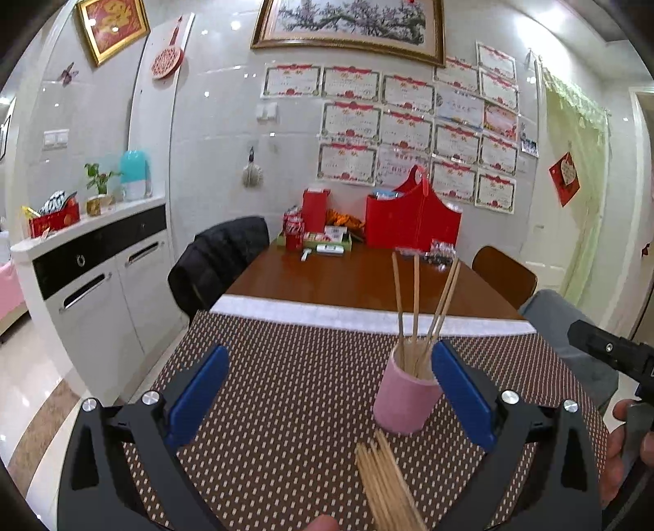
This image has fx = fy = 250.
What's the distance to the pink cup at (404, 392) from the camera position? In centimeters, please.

I'd estimate 24.7cm.

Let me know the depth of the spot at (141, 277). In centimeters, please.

99.7cm from the camera.

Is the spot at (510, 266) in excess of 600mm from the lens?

yes

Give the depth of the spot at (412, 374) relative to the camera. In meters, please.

Around 0.285m.

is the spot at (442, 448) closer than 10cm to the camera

no

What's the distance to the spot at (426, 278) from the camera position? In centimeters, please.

Close to 77.3cm.

